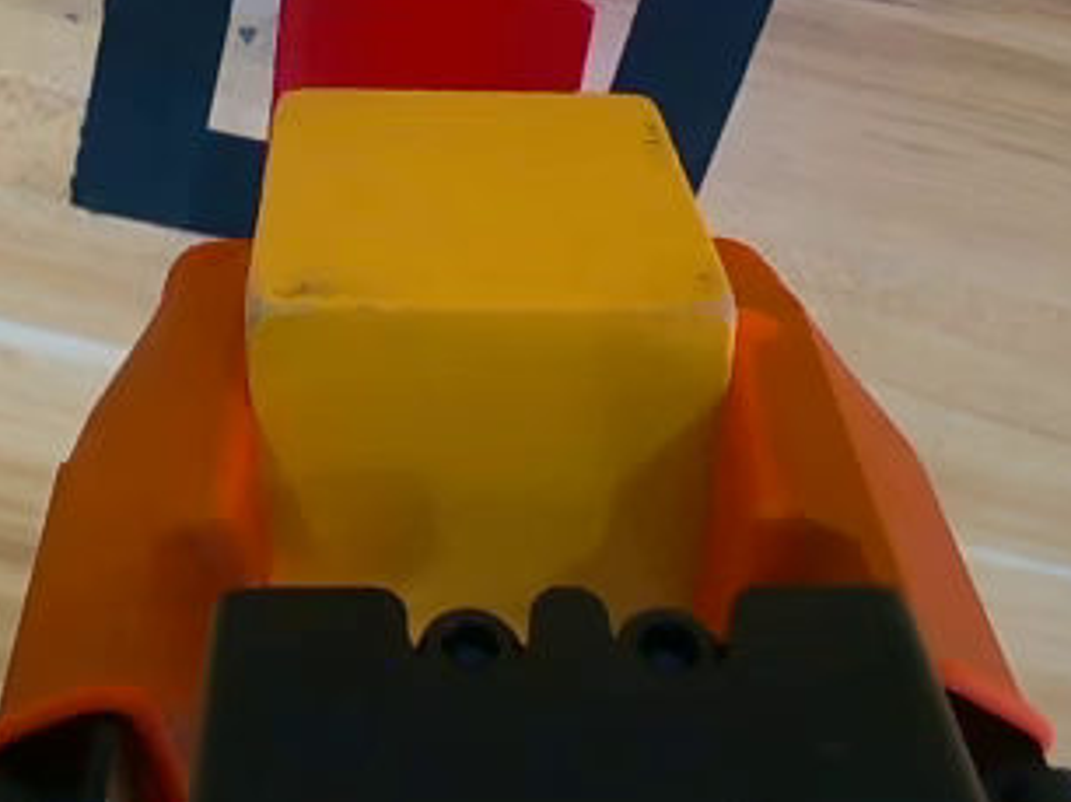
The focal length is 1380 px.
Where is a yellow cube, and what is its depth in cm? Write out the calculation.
Location: (488, 278)
Edge pixels: (250, 358), (729, 358)
Apparent size = 729 − 250 = 479 px
True size ≈ 3.9 cm
Distance from the camera = focal length × true size / apparent size = 1380 × 3.9 / 479 = 11.2 cm
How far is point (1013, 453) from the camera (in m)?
0.249
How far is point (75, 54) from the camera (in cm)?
22.3
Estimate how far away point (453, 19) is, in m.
0.175
